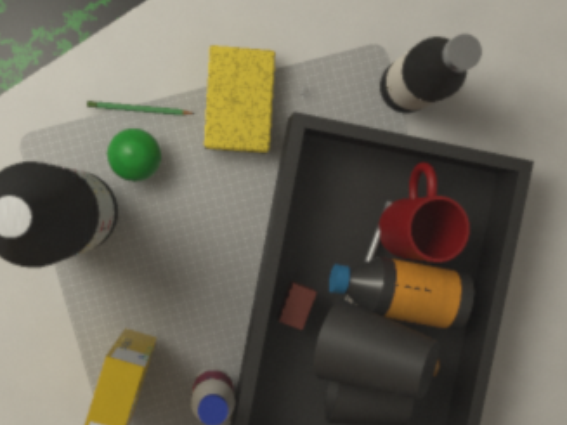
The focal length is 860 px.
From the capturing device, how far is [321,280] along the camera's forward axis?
966mm

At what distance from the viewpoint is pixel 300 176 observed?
3.159ft

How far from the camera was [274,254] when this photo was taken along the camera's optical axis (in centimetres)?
88.9

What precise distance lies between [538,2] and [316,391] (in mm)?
508

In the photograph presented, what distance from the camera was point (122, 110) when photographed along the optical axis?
37.22 inches

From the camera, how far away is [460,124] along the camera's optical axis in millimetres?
981

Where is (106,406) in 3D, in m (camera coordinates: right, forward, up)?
(-0.161, 0.781, -0.177)

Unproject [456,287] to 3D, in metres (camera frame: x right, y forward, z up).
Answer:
(0.183, 0.901, -0.079)

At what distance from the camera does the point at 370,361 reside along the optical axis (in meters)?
0.831

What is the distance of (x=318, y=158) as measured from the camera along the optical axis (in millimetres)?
964

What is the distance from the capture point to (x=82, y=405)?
953 millimetres

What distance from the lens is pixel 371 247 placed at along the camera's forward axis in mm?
957

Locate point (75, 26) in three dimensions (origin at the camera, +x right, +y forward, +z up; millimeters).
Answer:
(-383, 1619, 341)
